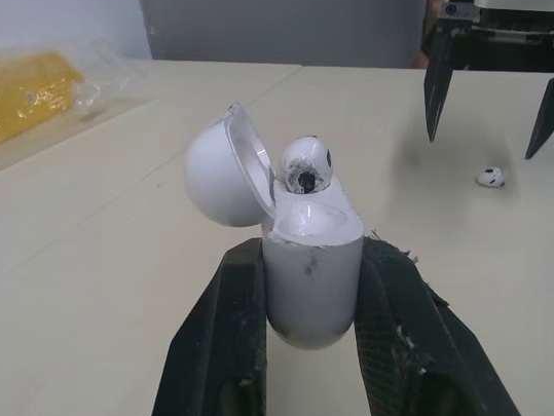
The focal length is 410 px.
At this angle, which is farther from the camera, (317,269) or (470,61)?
(470,61)

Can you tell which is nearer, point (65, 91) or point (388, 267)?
point (388, 267)

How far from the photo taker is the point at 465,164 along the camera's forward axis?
323 millimetres

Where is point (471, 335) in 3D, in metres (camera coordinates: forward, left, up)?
(0.064, -0.031, -0.020)

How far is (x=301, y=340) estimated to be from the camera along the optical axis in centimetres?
8.2

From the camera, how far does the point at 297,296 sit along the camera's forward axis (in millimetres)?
77

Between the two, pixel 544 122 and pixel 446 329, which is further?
pixel 544 122

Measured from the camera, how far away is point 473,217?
26.6 centimetres

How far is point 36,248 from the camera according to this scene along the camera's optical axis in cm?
27.3

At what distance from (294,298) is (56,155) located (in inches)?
16.16

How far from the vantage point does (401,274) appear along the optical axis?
0.07m

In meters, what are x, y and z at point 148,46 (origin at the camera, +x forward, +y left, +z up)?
(0.836, 0.265, 0.333)

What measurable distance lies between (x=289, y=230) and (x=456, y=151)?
312mm

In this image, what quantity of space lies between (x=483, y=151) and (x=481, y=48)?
123 millimetres

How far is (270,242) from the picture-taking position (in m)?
0.08

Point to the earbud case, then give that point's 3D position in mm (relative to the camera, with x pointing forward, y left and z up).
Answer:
(310,276), at (74, -6, -13)

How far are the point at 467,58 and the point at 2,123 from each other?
0.45 m

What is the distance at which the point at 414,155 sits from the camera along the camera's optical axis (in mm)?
341
